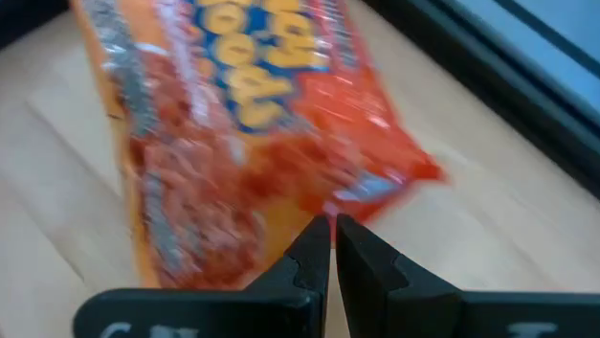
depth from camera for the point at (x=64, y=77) About 14.8 cm.
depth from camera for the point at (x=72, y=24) About 15.6 cm.
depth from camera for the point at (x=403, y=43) About 16.6 cm.
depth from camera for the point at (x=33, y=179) About 13.3 cm.
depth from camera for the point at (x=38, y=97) About 14.4 cm.
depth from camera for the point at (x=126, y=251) About 12.8 cm.
